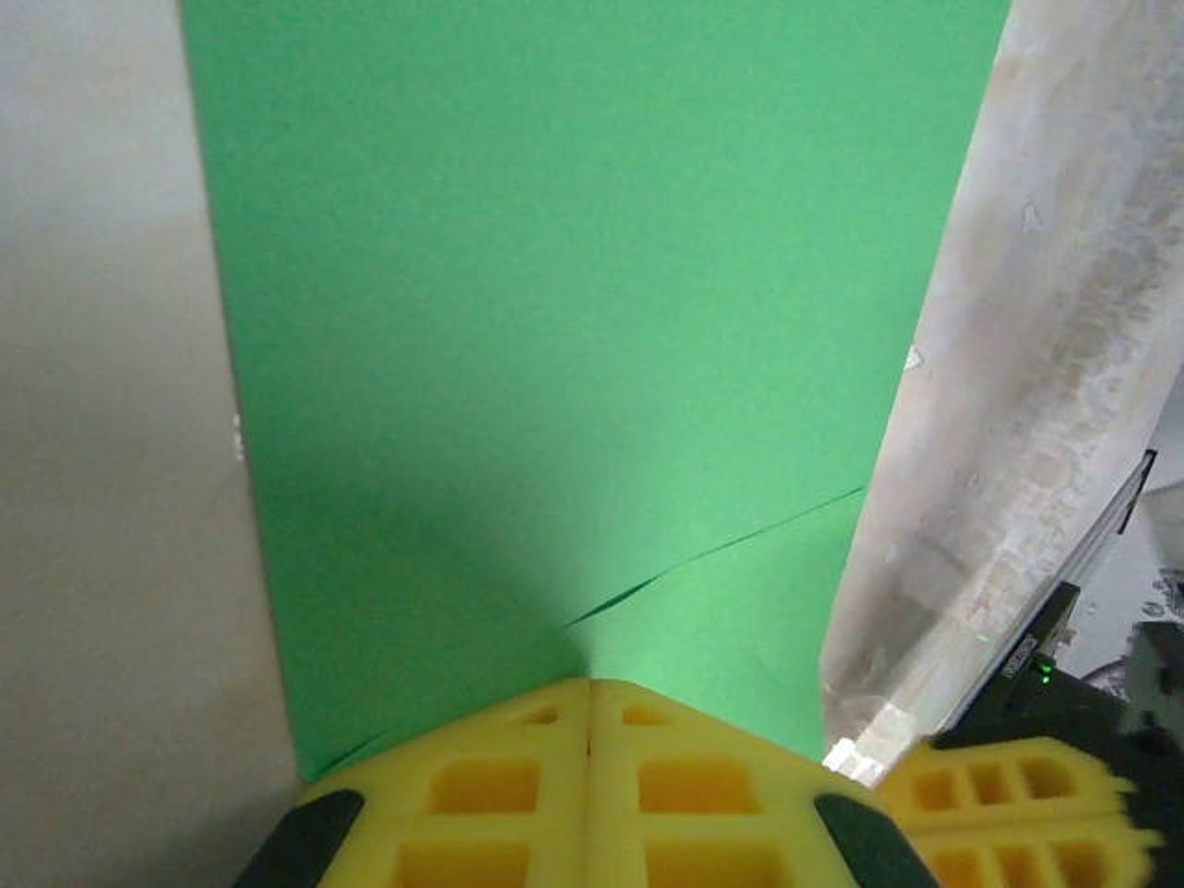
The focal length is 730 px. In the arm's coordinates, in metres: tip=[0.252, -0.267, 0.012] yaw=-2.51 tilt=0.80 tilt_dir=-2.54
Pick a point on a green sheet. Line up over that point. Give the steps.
Green sheet: at (578, 267)
Going straight down, the gripper lands at: (578, 710)
Offset right in the picture ≈ -0.001 m
Offset up in the picture ≈ 0.058 m
Picture right, in the arm's axes = (cos(yaw), sin(yaw)) = (cos(-2.51), sin(-2.51)) = (-0.807, -0.590)
Picture up, in the arm's axes = (-sin(yaw), cos(yaw)) = (0.590, -0.807)
Move = offset right × picture right + offset up × picture up = -0.001 × (-0.807, -0.590) + 0.058 × (0.590, -0.807) = (0.035, -0.046) m
New position = tip + move = (0.252, -0.267) + (0.035, -0.046) = (0.287, -0.313) m
Distance to move = √(0.035² + (-0.046)²) = 0.058 m
Already lined up (within 0.02 m)? 0.058 ≥ 0.02, so no
